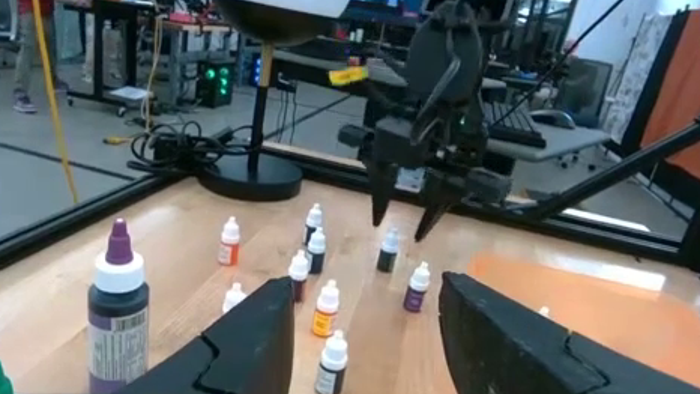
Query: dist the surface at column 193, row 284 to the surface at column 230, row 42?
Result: 491.9 cm.
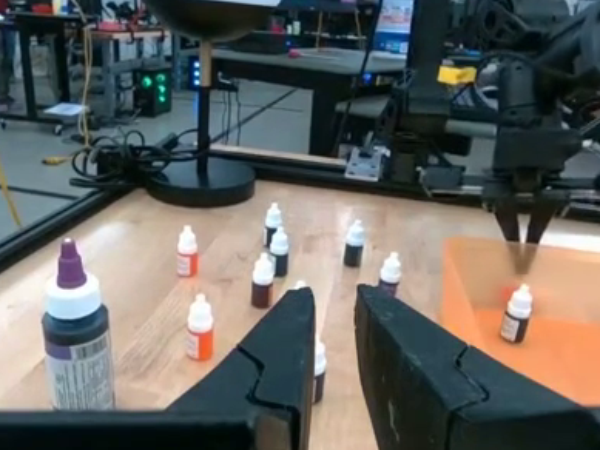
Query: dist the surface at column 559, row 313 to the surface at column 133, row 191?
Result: 52.9 cm.
